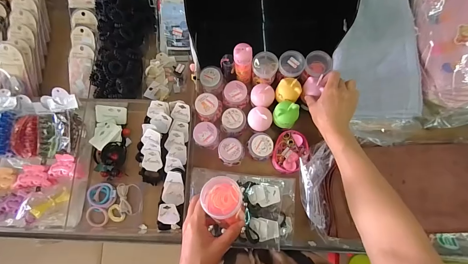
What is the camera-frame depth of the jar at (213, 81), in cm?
61.4
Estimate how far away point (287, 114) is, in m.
0.520
